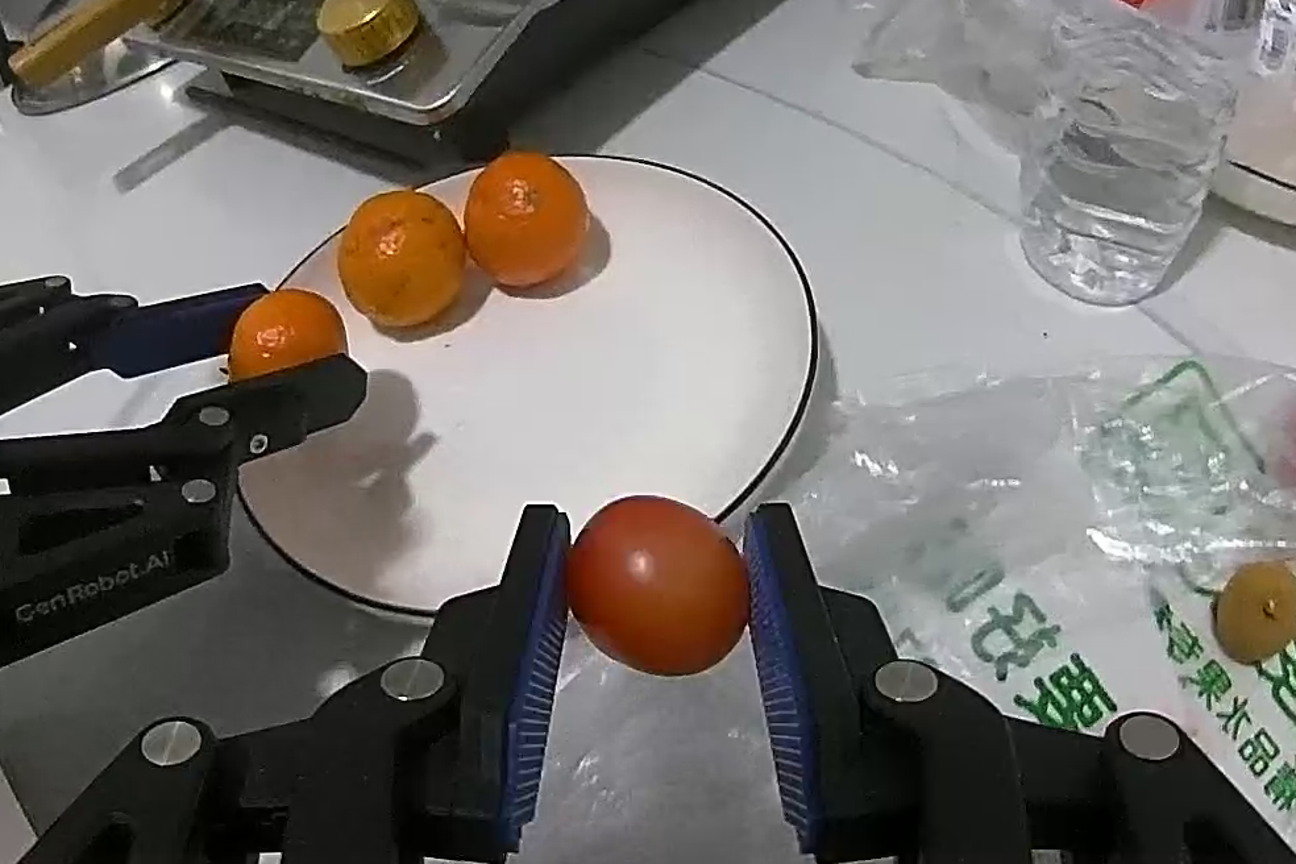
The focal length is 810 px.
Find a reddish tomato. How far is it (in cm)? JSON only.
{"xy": [653, 578], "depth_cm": 10.6}
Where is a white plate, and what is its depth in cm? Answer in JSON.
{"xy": [661, 370], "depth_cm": 24.4}
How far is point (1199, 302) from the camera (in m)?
0.250
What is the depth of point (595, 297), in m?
0.269
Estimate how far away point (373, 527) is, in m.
0.206
